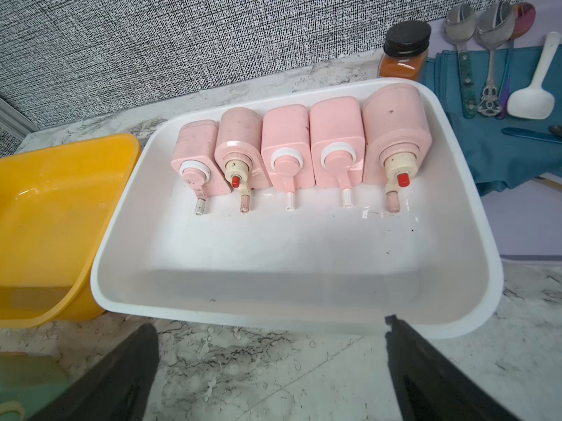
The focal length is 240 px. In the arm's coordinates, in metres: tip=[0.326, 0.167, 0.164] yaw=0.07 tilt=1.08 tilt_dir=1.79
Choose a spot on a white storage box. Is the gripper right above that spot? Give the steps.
White storage box: pixel (325, 266)
Where the gripper would land: (315, 360)
Offset right in the image ≈ 0.019 m
Offset up in the image ≈ 0.080 m
Image right, in the arm's axes = (cos(yaw), sin(yaw)) = (cos(0.07), sin(0.07)) = (0.998, 0.070)
Image up, in the arm's axes = (-sin(yaw), cos(yaw)) = (-0.070, 0.998)
Move = offset right × image right + offset up × image up = 0.019 × (0.998, 0.070) + 0.080 × (-0.070, 0.998) = (0.013, 0.081) m
Target = tip + move = (0.326, 0.167) + (0.013, 0.081) = (0.339, 0.248) m
Distance to move = √(0.013² + 0.081²) = 0.082 m
Lined up (within 0.02 m)? 0.082 ≥ 0.02, so no
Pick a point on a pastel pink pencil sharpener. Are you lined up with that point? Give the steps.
Pastel pink pencil sharpener: pixel (194, 164)
Where the gripper would land: (315, 360)
Offset right in the image ≈ -0.119 m
Offset up in the image ≈ 0.183 m
Image right, in the arm's axes = (cos(yaw), sin(yaw)) = (cos(0.07), sin(0.07)) = (0.998, 0.070)
Image up, in the arm's axes = (-sin(yaw), cos(yaw)) = (-0.070, 0.998)
Move = offset right × image right + offset up × image up = -0.119 × (0.998, 0.070) + 0.183 × (-0.070, 0.998) = (-0.132, 0.174) m
Target = tip + move = (0.326, 0.167) + (-0.132, 0.174) = (0.194, 0.341) m
Distance to move = √((-0.132)² + 0.174²) = 0.218 m
Lined up (within 0.02 m)? 0.218 ≥ 0.02, so no
